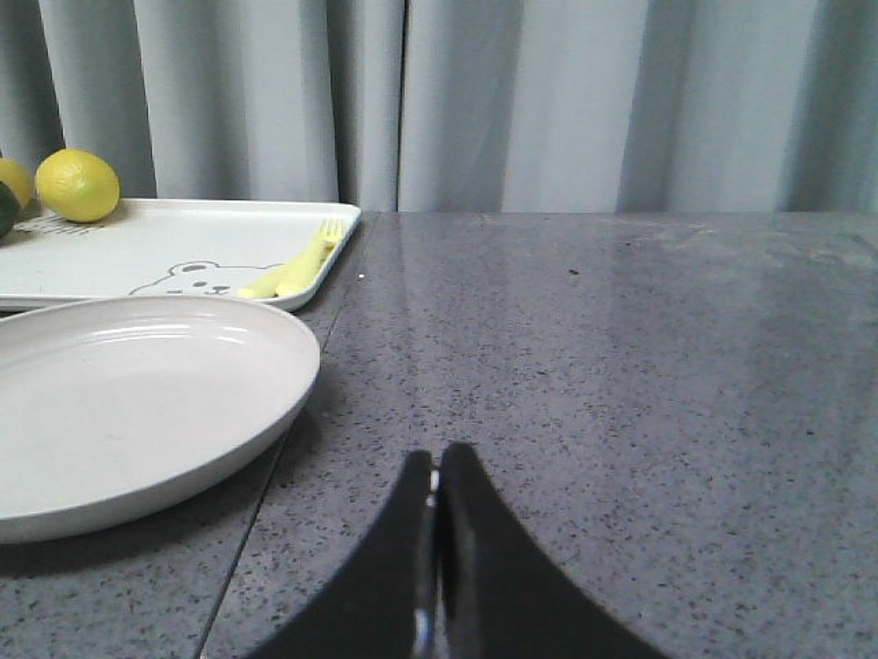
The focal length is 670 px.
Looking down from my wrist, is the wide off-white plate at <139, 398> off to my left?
Yep
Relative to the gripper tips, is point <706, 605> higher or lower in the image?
In the image, point <706, 605> appears lower than the gripper tips.
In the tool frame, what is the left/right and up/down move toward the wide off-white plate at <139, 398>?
Shift 14.9 cm to the left and 8.5 cm down.
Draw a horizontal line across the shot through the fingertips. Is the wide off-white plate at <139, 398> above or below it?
The wide off-white plate at <139, 398> appears above the fingertips in the shot.
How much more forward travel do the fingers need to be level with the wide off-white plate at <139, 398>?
It's 19.8 cm.
